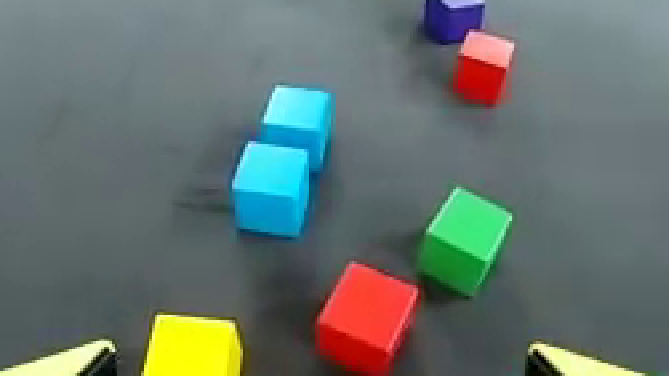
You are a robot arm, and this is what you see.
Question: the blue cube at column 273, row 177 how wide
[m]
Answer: Around 0.035 m

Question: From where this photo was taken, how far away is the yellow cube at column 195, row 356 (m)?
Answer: Around 0.191 m

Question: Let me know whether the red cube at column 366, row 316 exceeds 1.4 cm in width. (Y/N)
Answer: Y

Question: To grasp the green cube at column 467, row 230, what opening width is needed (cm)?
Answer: Around 3.2 cm

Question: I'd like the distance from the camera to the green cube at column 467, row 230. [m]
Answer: Around 0.232 m

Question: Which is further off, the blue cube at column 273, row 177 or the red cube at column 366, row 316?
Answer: The blue cube

